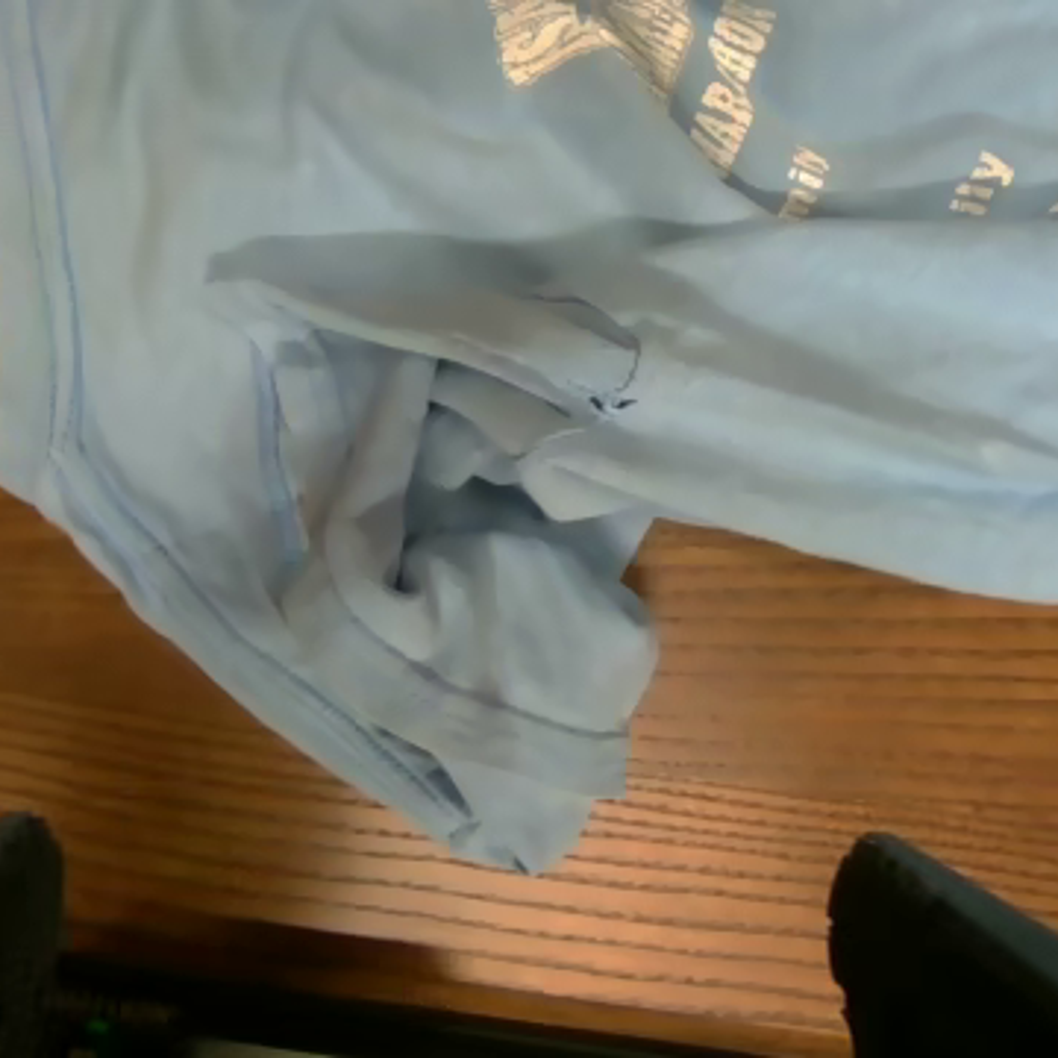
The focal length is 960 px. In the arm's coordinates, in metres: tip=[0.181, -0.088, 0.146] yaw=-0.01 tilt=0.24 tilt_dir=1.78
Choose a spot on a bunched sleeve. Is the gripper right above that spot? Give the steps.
Bunched sleeve: pixel (465, 601)
Where the gripper would land: (479, 566)
Offset right in the picture ≈ -0.003 m
Offset up in the picture ≈ -0.006 m
Picture right, in the arm's axes = (cos(yaw), sin(yaw)) = (cos(-0.01), sin(-0.01)) = (1.000, -0.010)
Picture up, in the arm's axes = (-sin(yaw), cos(yaw)) = (0.010, 1.000)
Move = offset right · picture right + offset up · picture up = -0.003 · (1.000, -0.010) + (-0.006) · (0.010, 1.000) = (-0.003, -0.006) m
New position = tip + move = (0.181, -0.088) + (-0.003, -0.006) = (0.178, -0.094) m
Distance to move = √((-0.003)² + (-0.006)²) = 0.007 m
Lined up (within 0.02 m)? 0.007 < 0.02, so yes
